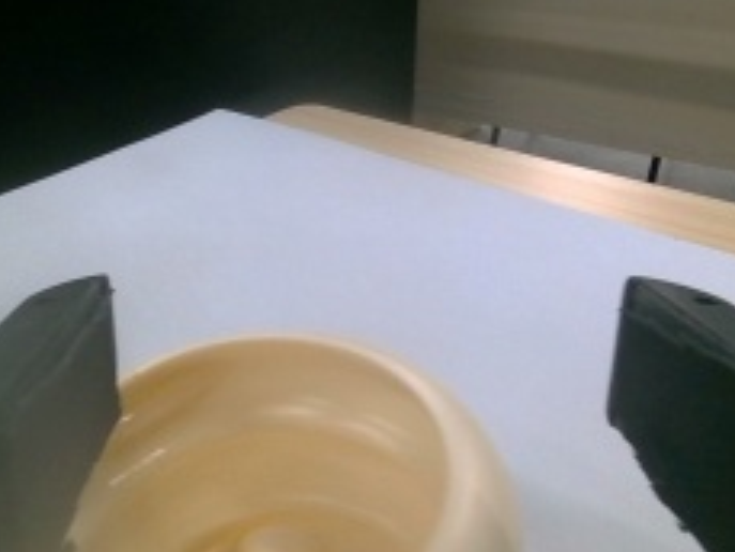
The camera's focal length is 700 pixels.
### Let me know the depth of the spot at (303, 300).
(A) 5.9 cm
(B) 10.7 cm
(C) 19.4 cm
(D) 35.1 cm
(D)

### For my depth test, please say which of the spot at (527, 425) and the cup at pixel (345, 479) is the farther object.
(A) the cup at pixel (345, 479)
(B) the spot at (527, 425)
(B)

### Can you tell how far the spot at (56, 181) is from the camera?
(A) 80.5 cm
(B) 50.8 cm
(B)

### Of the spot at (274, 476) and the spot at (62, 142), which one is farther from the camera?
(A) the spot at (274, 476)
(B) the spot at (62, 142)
(B)

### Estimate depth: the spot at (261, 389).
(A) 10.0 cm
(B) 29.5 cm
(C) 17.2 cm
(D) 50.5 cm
(C)

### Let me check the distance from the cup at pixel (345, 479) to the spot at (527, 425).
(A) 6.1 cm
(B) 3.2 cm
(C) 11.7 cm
(C)

